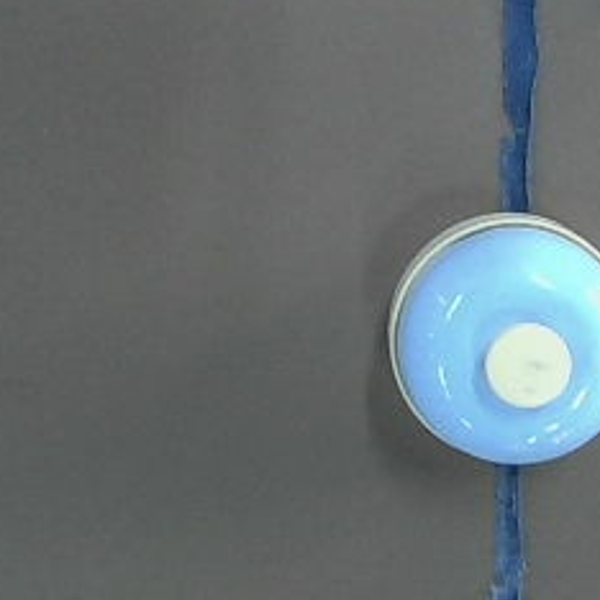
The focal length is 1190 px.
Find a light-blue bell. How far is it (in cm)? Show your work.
Pixel: (514, 321)
Edges: (511, 214), (511, 462)
Size in the image = 462 - 214 = 248 px
Actual size ≈ 6.3 cm
Distance from the camera = focal length * actual size / size in the image = 1190 * 6.3 / 248 = 30.2 cm
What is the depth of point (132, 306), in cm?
32.5
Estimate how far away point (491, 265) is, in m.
0.29
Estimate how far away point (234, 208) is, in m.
0.32
